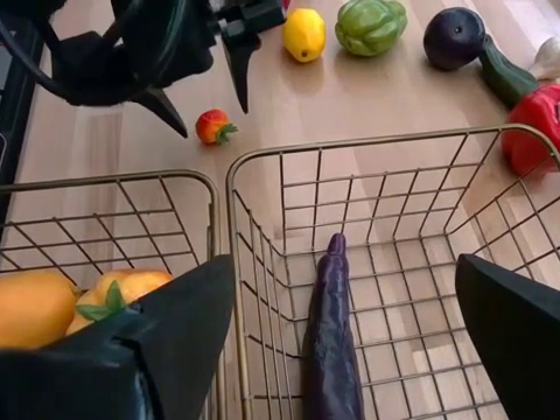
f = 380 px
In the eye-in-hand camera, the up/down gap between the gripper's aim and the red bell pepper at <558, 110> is 2 cm up.
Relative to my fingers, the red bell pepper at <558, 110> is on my right.
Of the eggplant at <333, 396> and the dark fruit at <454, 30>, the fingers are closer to the eggplant.
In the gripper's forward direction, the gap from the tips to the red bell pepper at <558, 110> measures 25 cm.
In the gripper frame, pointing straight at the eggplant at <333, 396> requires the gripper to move down.
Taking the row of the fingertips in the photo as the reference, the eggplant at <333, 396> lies below it.
